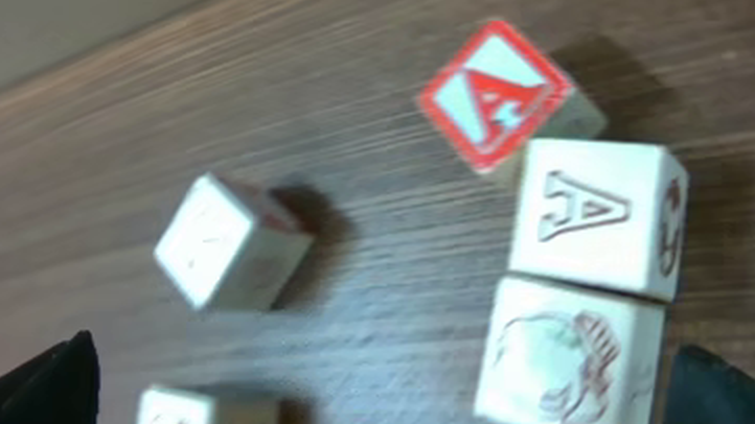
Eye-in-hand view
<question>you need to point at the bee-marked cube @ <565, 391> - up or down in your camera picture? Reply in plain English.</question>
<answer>Direction: down.</answer>
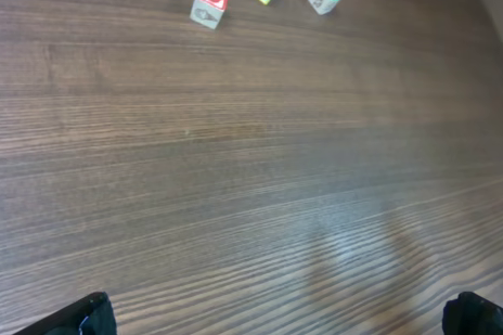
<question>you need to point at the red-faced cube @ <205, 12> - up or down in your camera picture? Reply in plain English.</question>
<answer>Direction: up.</answer>
